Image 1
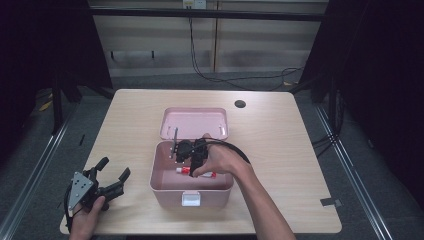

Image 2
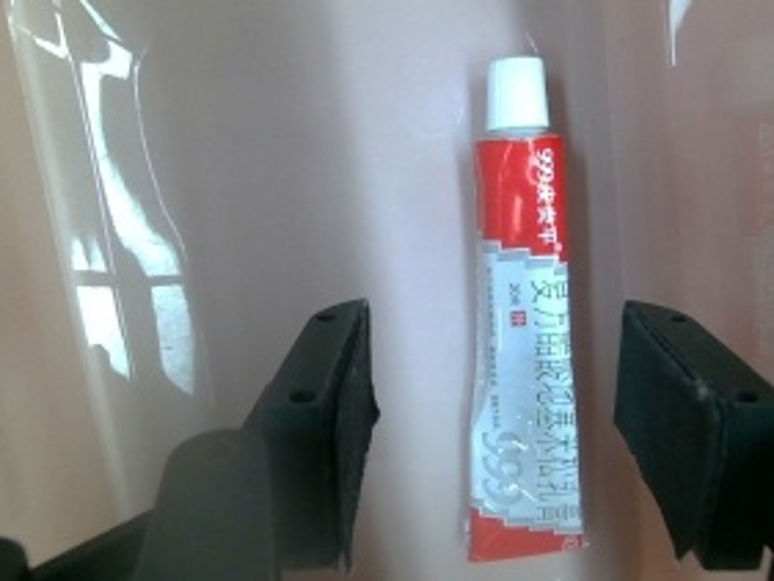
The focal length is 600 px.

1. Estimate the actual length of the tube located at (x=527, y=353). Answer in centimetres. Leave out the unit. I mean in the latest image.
12.7
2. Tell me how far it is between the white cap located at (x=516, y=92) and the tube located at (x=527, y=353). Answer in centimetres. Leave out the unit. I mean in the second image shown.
6.2
